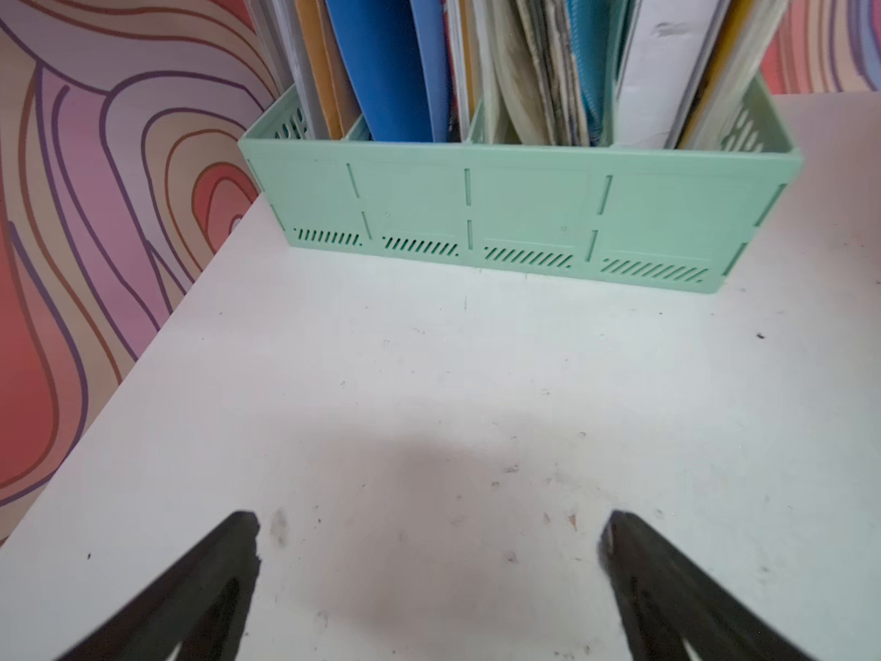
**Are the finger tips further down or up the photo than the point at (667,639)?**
up

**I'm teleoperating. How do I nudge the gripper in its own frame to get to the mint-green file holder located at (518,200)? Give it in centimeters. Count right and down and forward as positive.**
(5.4, -5.0, 17.1)

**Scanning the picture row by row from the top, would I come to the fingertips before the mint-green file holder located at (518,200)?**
no

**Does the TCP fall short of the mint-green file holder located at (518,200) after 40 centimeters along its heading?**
no

